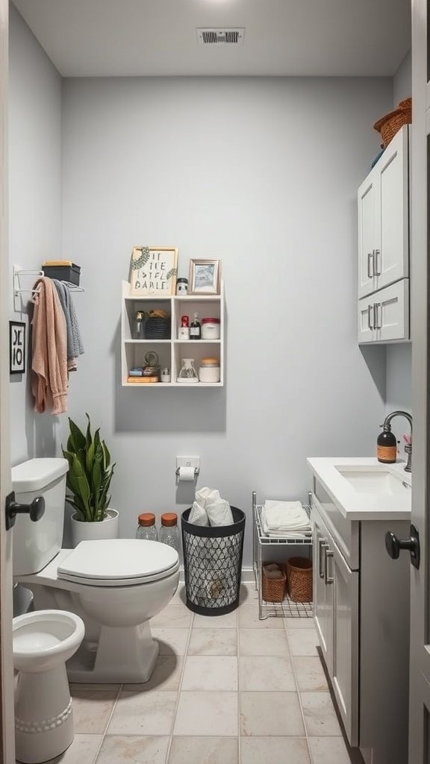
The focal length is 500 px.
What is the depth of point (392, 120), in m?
2.031
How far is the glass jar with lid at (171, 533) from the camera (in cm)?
268.0
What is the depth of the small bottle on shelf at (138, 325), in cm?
265.6
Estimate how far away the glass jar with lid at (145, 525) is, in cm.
265.4
